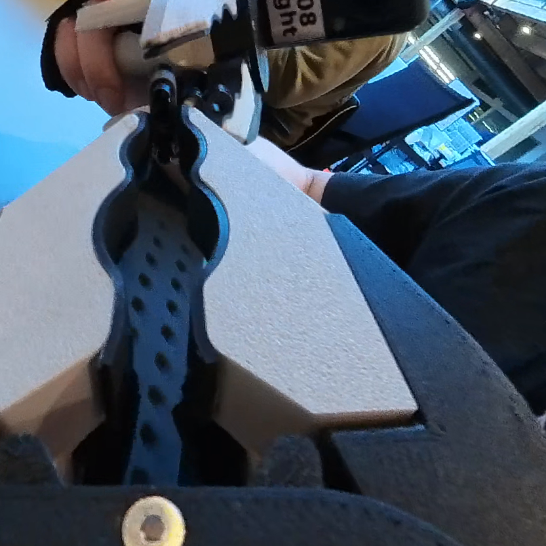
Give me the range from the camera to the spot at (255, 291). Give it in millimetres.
83mm

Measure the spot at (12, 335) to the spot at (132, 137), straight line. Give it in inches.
2in

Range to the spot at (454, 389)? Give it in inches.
3in

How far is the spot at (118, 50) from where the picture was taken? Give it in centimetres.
23cm

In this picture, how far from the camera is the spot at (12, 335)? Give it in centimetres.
7cm

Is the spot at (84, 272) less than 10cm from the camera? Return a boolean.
true

